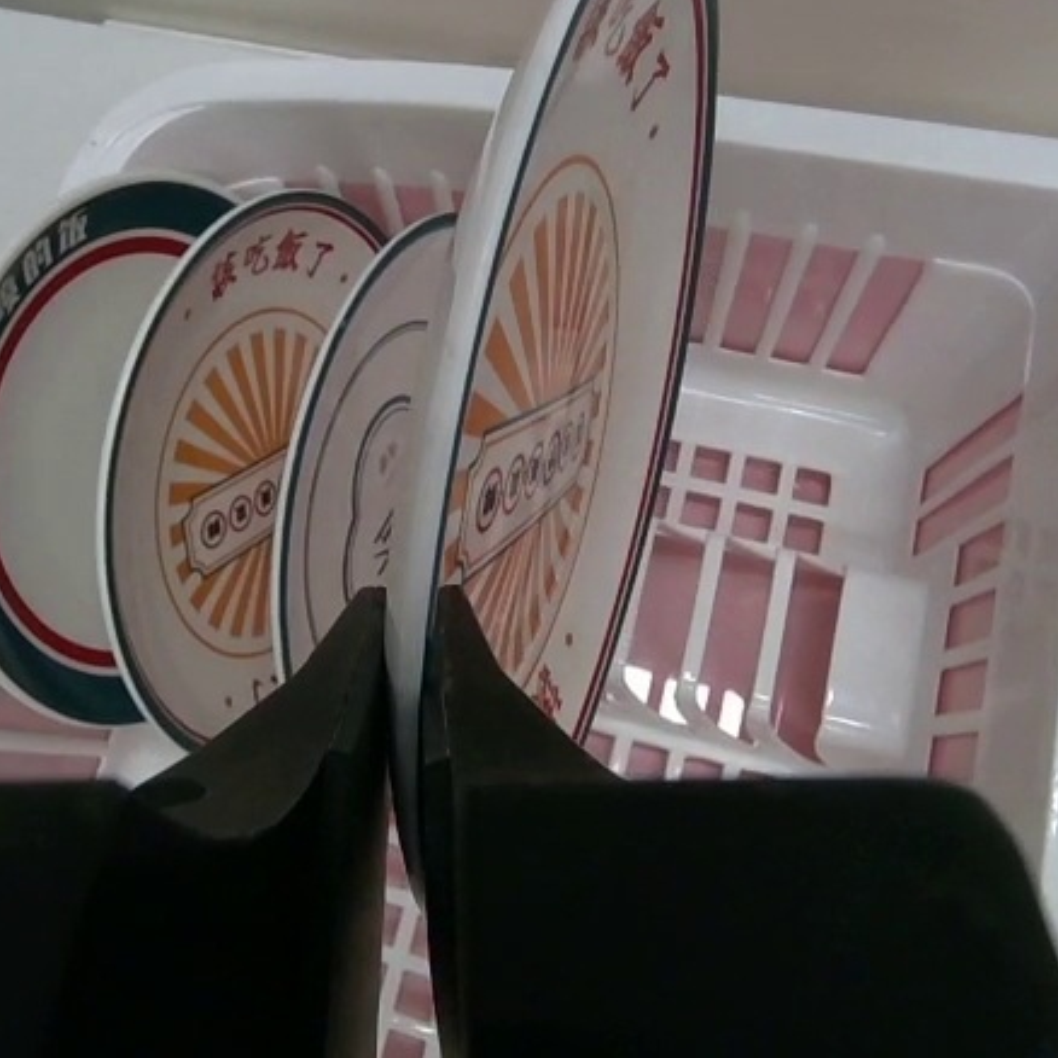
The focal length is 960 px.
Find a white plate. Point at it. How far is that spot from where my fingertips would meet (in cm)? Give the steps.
Where the fingertips would meet: pixel (415, 609), depth: about 14.9 cm
White plate: pixel (44, 334), depth: about 27.8 cm
Forward = object depth - fingertip depth = 27.8 - 14.9 = 12.9 cm
Right of the fingertips: about -11.3 cm
Down from the fingertips: about -6.3 cm
Straight-line distance = sqrt(forward^2 + right^2 + down^2) = sqrt(12.9^2 + (-11.3)^2 + (-6.3)^2) = 18.3 cm
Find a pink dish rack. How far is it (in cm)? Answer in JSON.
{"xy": [897, 556], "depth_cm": 34.2}
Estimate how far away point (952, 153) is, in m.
0.256
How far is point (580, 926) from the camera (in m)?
0.031
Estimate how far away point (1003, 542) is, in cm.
26.0
